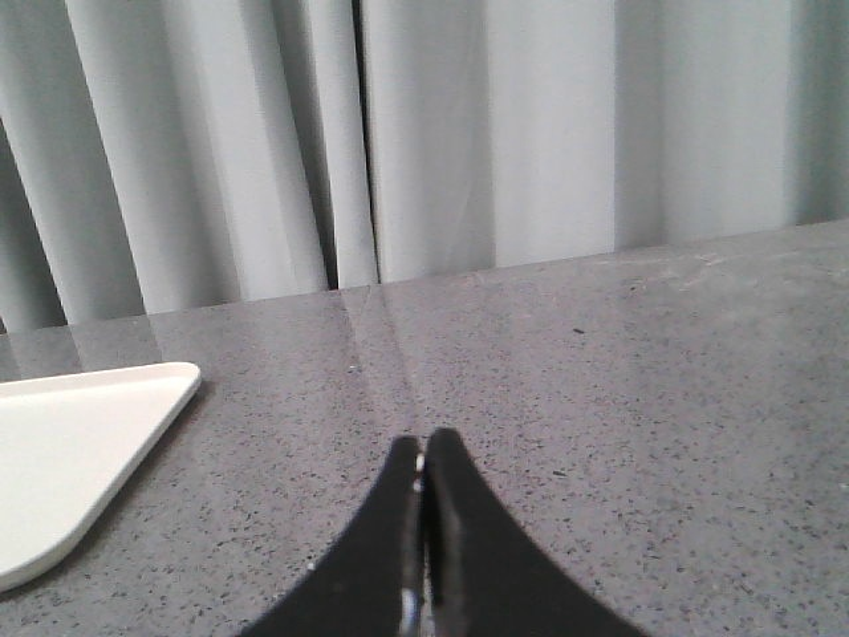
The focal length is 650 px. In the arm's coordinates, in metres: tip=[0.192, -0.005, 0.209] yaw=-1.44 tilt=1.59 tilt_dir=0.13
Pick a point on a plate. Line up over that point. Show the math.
Plate: at (78, 450)
Going straight down, the gripper lands: below the picture
Gap right in the picture ≈ -0.233 m
Gap up in the picture ≈ 0.242 m
Picture right, in the arm's axes = (cos(yaw), sin(yaw)) = (cos(-1.44), sin(-1.44)) = (0.130, -0.991)
Picture up, in the arm's axes = (-sin(yaw), cos(yaw)) = (0.991, 0.130)
Move = gap right * picture right + gap up * picture up = -0.233 * (0.130, -0.991) + 0.242 * (0.991, 0.130) = (0.210, 0.262) m
Goal = tip + move = (0.192, -0.005) + (0.210, 0.262) = (0.402, 0.257) m
Length of the move = sqrt(0.210^2 + 0.262^2) = 0.336 m
Lined up before the move (within 0.02 m)? 0.336 >= 0.02, so no
